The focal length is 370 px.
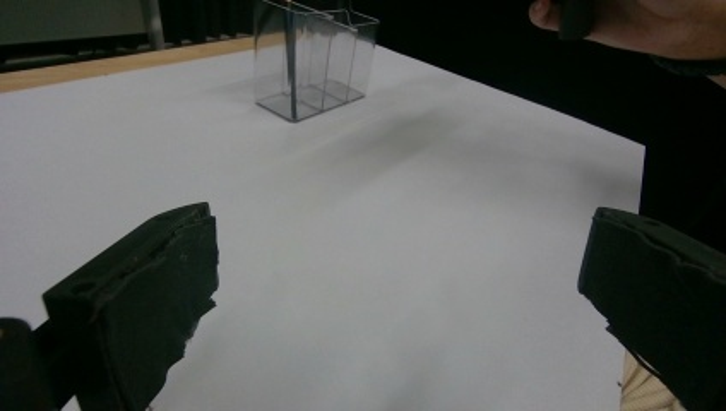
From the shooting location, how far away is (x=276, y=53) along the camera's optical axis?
34.3cm

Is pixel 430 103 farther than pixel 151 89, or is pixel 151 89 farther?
pixel 430 103

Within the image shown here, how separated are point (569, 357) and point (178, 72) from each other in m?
0.452

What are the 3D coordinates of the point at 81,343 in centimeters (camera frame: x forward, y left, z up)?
(5.5, 4.2, -2.1)

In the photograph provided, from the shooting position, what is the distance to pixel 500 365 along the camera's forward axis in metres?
0.198

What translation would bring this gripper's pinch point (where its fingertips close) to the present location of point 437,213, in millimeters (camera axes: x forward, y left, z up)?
(182, -49, 2)

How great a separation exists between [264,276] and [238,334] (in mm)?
39

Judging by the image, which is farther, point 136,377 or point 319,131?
point 319,131

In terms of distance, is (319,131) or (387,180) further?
(319,131)

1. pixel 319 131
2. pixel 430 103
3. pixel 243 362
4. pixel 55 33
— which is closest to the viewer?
pixel 243 362

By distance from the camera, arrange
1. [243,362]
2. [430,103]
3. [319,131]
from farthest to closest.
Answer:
[430,103] → [319,131] → [243,362]

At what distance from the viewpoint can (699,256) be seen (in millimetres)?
64

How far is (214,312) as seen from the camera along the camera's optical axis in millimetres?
193

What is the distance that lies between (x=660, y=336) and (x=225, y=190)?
0.846 ft

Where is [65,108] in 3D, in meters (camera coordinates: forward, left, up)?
(0.320, 0.258, 0.085)

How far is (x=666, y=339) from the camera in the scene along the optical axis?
6.7 cm

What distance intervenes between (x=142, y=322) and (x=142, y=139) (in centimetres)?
29.0

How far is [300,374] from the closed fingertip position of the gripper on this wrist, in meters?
0.103

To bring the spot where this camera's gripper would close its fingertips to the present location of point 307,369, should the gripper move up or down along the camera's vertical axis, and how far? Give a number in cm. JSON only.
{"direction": "down", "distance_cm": 7.1}

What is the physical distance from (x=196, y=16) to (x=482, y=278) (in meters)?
2.494

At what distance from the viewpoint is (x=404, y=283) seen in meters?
0.232

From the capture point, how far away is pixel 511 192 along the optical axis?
0.340 m

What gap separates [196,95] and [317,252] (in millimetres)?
249

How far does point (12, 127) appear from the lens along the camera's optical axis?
286 millimetres

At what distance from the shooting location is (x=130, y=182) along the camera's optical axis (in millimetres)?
261

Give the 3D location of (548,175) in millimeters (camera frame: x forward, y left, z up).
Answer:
(379, -190, 31)

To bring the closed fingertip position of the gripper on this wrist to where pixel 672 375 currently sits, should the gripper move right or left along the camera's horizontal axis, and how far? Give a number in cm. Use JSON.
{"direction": "right", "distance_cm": 4.6}
